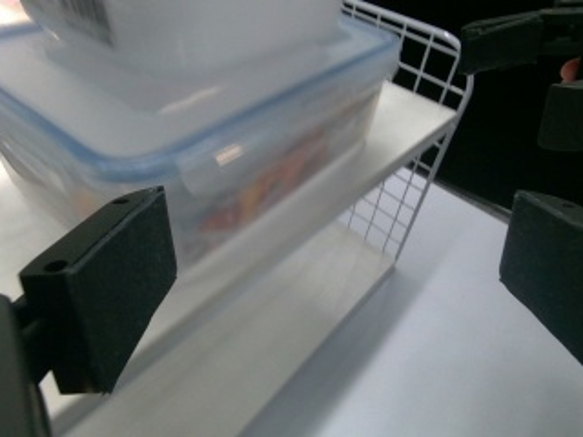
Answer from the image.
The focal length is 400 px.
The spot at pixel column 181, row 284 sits 16.9 centimetres from the camera.
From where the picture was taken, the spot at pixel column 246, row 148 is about 16.3 centimetres away.
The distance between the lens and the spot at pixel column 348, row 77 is 19.7 centimetres.
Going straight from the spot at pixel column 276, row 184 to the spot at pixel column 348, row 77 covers 6.5 centimetres.
